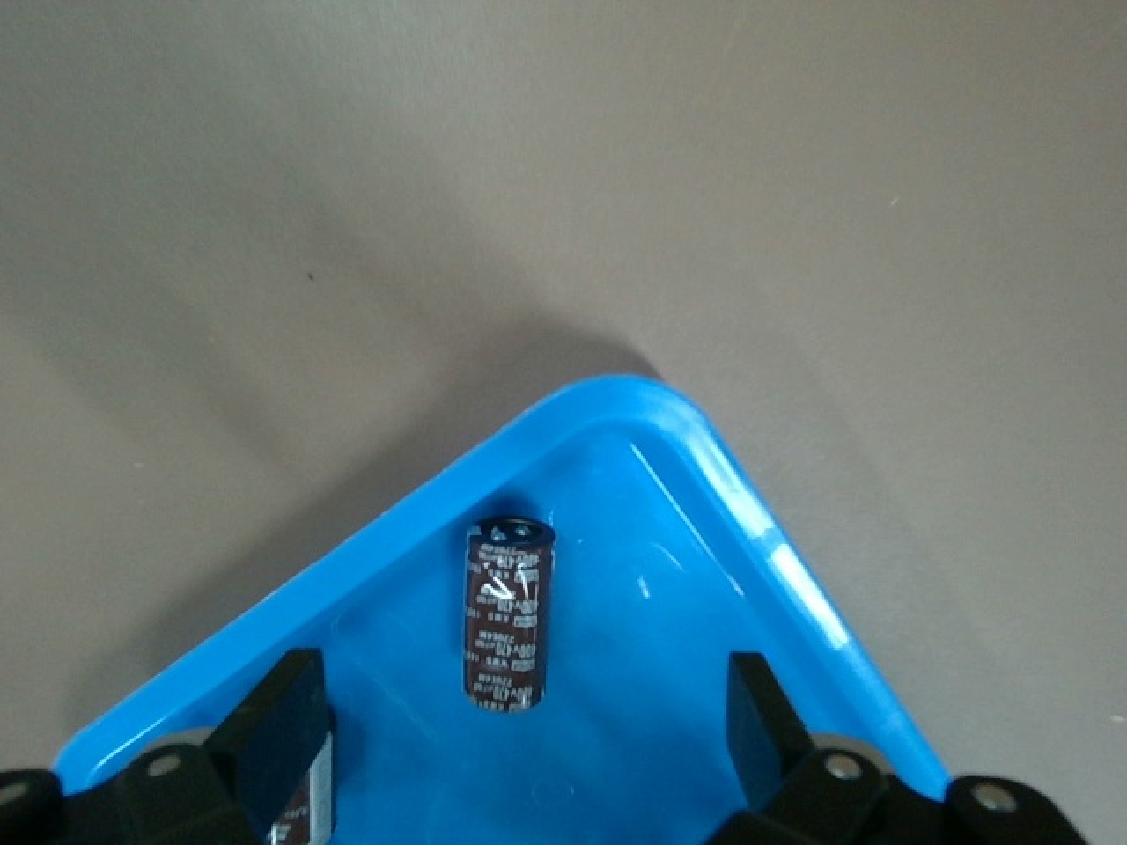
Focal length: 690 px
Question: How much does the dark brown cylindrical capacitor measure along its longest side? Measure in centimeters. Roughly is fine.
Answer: 7 centimeters

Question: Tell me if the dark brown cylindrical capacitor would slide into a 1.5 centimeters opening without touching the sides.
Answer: No

